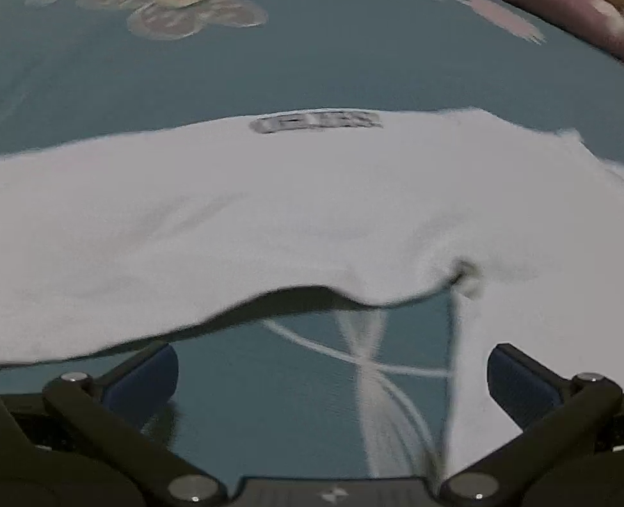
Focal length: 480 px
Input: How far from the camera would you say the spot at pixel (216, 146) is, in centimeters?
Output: 26.2
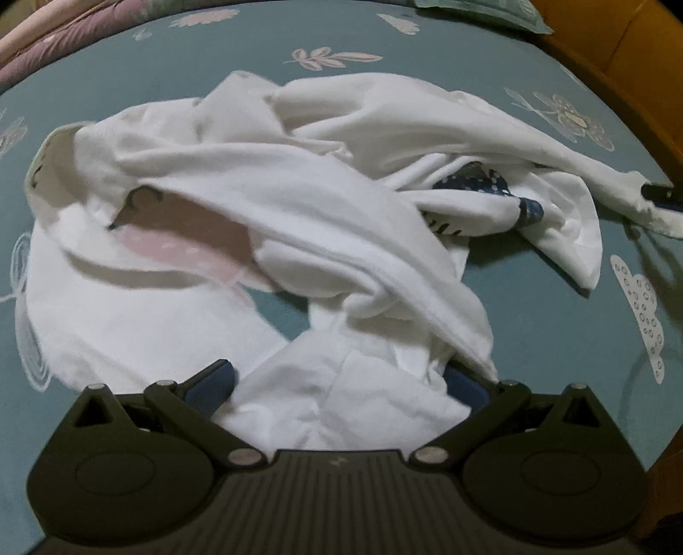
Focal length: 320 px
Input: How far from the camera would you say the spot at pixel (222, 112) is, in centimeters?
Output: 14.5
